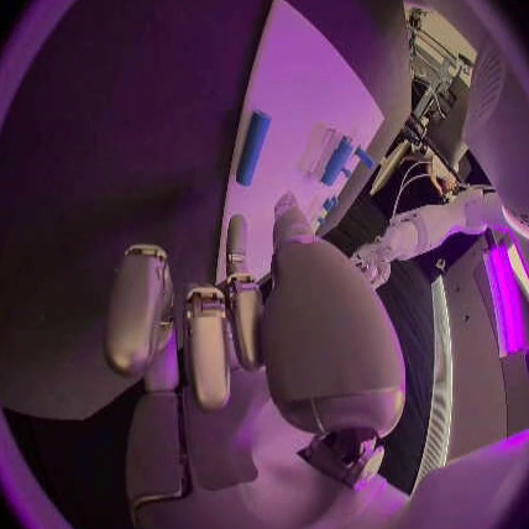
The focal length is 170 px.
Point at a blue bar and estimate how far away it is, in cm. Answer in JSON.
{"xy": [253, 148], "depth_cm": 11.3}
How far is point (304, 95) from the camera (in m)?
0.124
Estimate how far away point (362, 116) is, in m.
0.215
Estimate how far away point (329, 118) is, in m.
0.168
